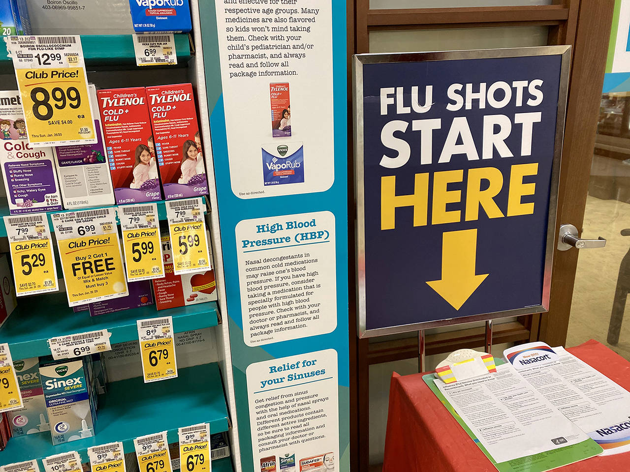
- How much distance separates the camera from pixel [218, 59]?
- 70.9 cm.
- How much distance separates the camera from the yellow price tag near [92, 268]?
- 72.3 cm.
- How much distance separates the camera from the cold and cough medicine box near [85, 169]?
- 70.4 cm.
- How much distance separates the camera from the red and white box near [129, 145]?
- 70.7 cm.
